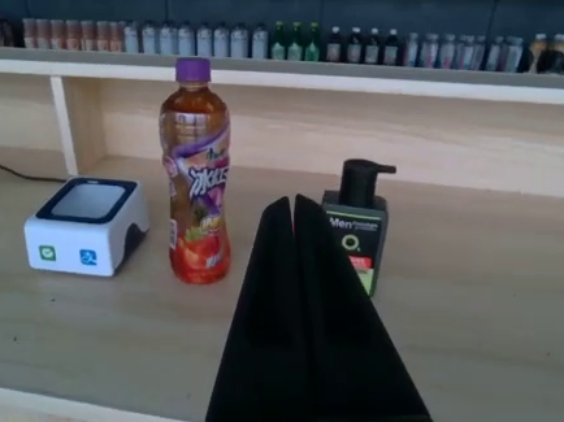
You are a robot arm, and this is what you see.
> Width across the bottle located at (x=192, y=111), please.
0.054 m
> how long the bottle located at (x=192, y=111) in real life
0.202 m
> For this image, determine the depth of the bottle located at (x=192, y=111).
0.350 m
